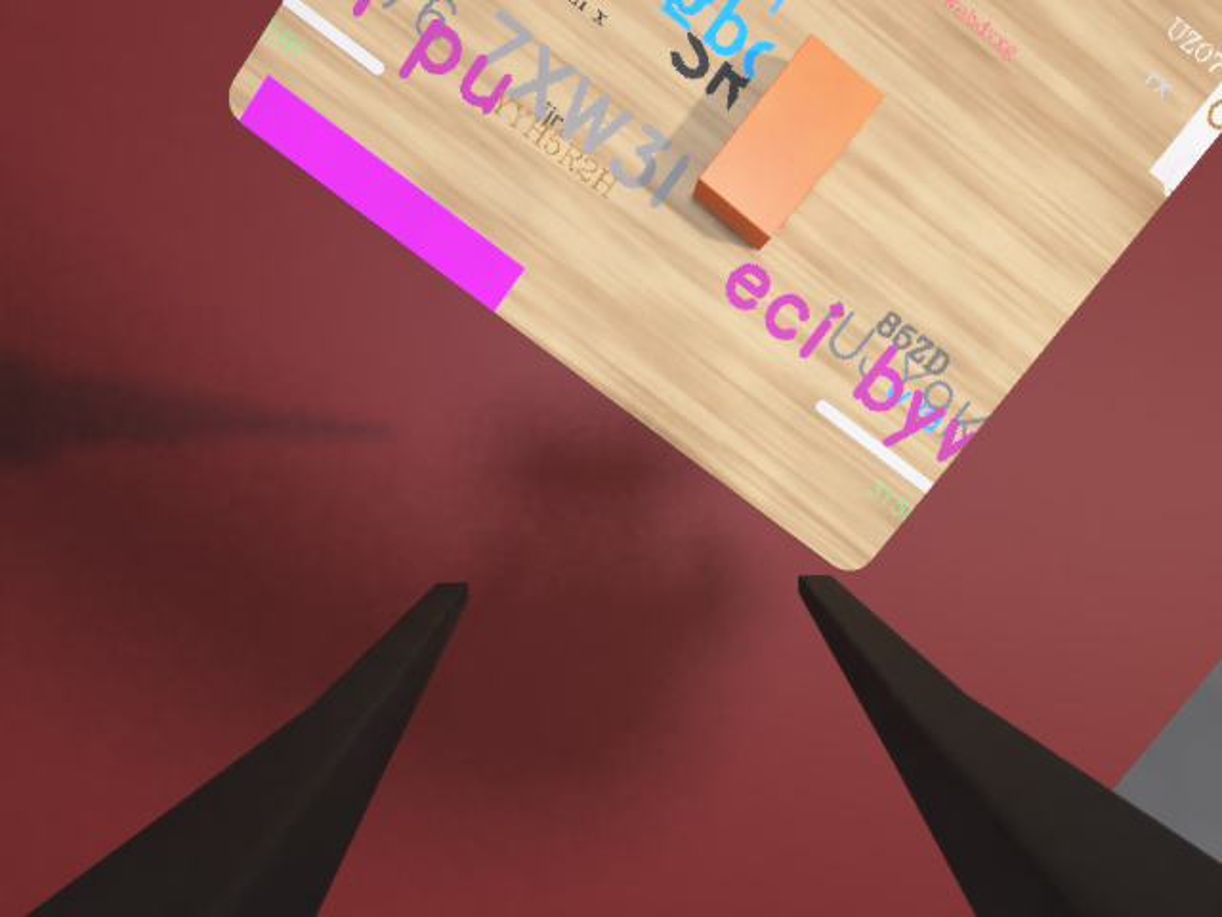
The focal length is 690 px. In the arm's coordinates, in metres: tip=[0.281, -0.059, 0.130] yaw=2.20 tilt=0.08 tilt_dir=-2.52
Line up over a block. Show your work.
Block: pixel (787, 142)
Going straight down, the gripper lands at: (629, 488)
Gap right in the image ~ 0.055 m
Gap up in the image ~ 0.118 m
Image right, in the arm's axes = (cos(yaw), sin(yaw)) = (cos(2.20), sin(2.20)) = (-0.589, 0.808)
Image up, in the arm's axes = (-sin(yaw), cos(yaw)) = (-0.808, -0.589)
Move = gap right * image right + gap up * image up = 0.055 * (-0.589, 0.808) + 0.118 * (-0.808, -0.589) = (-0.128, -0.025) m
Goal = tip + move = (0.281, -0.059) + (-0.128, -0.025) = (0.153, -0.084) m
Length of the move = sqrt((-0.128)**2 + (-0.025)**2) = 0.130 m
Lined up already (within 0.02 m)? 0.130 >= 0.02, so no
